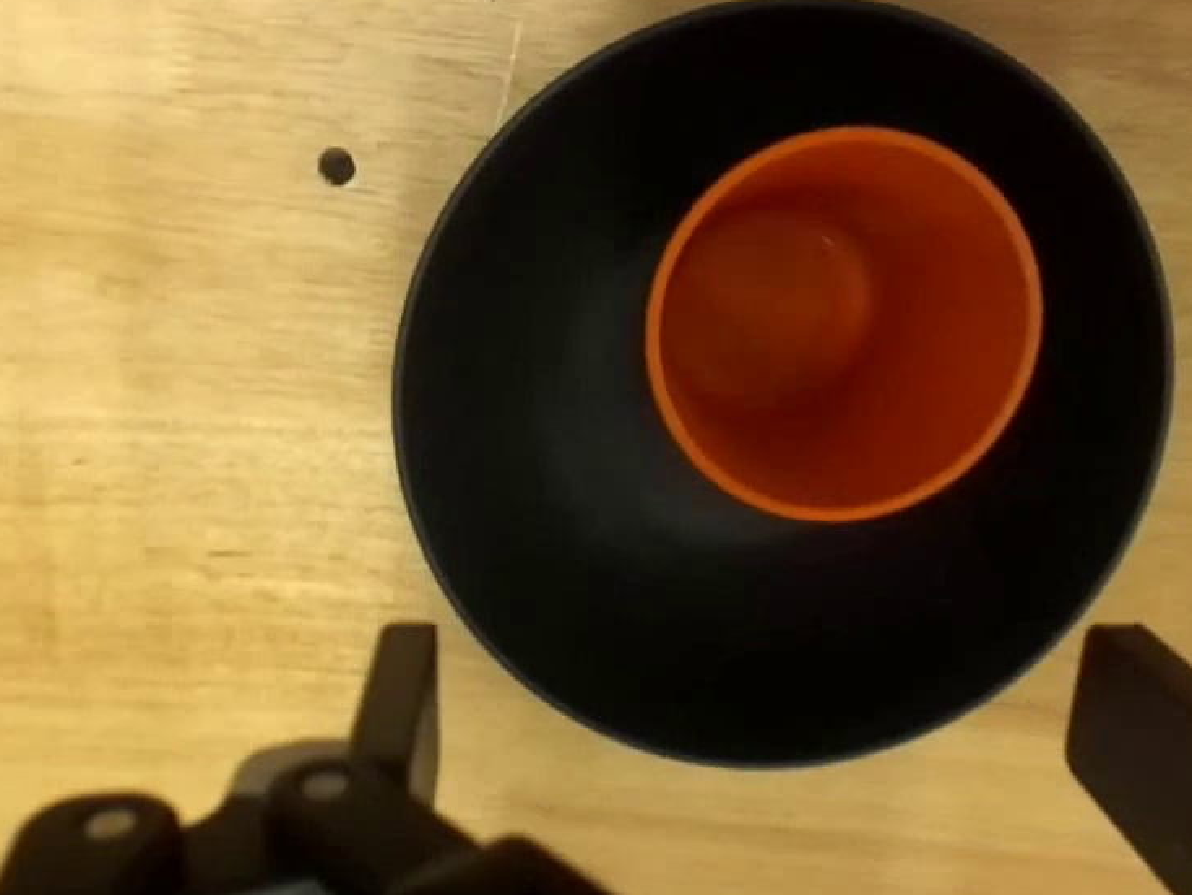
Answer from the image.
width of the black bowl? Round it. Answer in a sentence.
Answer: That'd be about 7 inches.
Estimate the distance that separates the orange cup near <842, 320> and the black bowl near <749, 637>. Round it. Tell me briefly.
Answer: approx 4 inches
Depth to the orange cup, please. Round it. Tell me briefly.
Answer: Looks like 13 inches.
